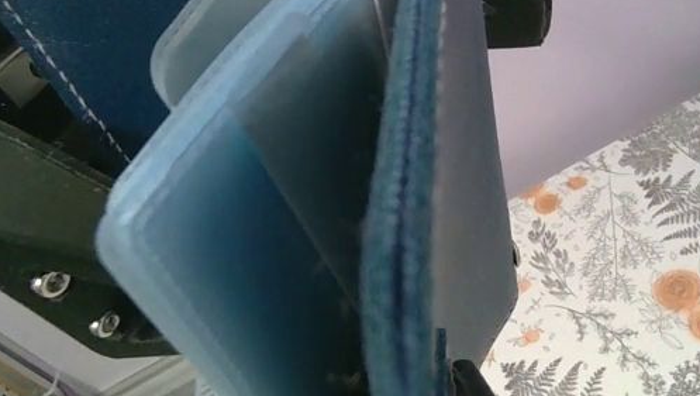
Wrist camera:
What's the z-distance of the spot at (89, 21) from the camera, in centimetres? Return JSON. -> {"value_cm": 10.9}
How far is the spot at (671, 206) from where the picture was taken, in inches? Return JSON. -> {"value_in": 21.2}
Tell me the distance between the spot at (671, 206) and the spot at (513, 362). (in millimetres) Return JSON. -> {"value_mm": 210}
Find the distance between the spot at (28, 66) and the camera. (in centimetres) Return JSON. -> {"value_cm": 13.8}
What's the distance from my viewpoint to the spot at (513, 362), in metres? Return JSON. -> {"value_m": 0.520}
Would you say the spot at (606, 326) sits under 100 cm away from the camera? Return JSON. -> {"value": true}
